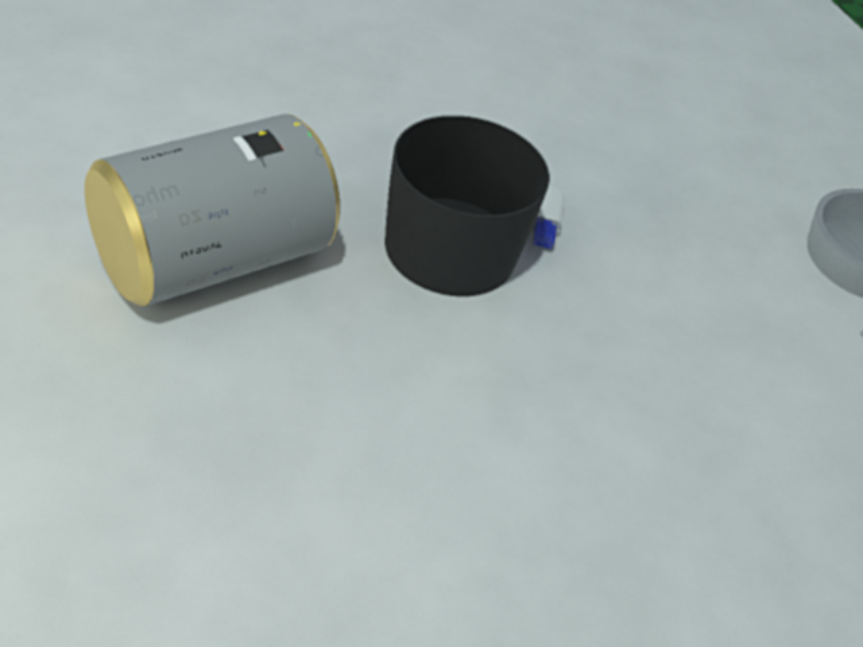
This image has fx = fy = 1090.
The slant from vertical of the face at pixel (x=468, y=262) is 4°.
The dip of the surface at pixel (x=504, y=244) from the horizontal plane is 86°.
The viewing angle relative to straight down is 45°.
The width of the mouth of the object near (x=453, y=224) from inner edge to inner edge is 8.2 cm.
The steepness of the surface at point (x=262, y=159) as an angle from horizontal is 20°.
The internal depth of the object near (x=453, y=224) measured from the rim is 5.6 cm.
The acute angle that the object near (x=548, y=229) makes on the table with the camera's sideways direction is 81°.
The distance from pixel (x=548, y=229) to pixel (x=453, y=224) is 9.4 cm.
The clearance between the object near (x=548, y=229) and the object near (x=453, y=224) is 1.0 cm.
